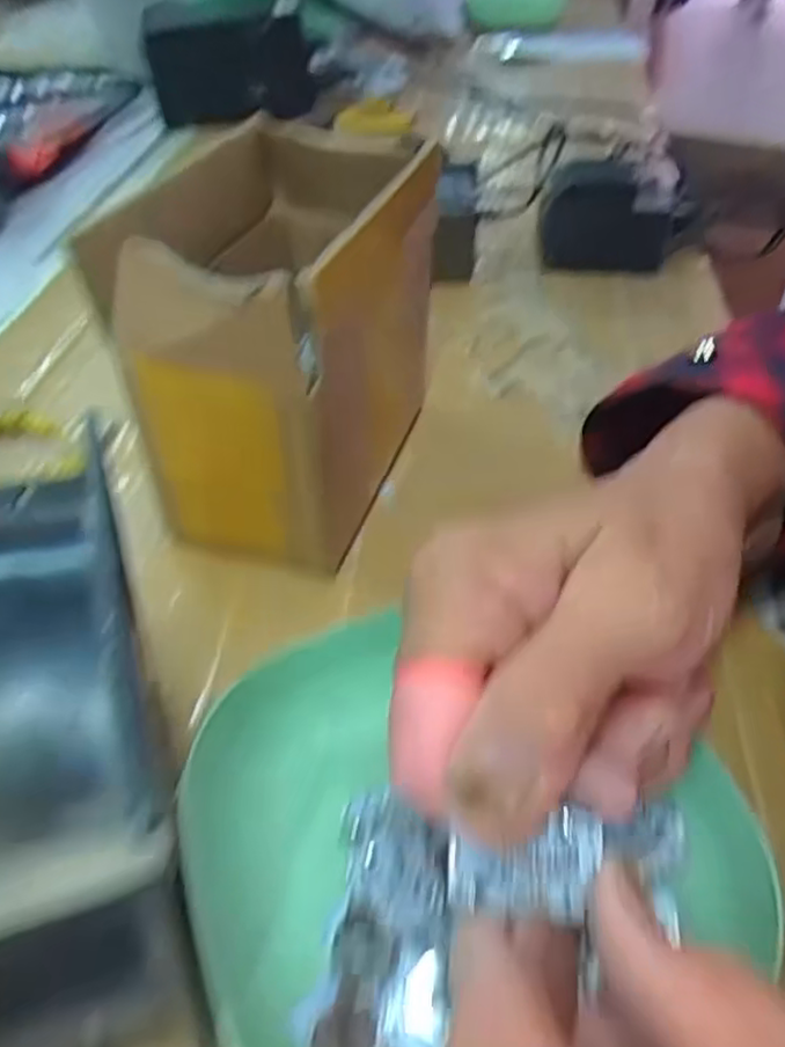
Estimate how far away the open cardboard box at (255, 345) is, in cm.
30.7
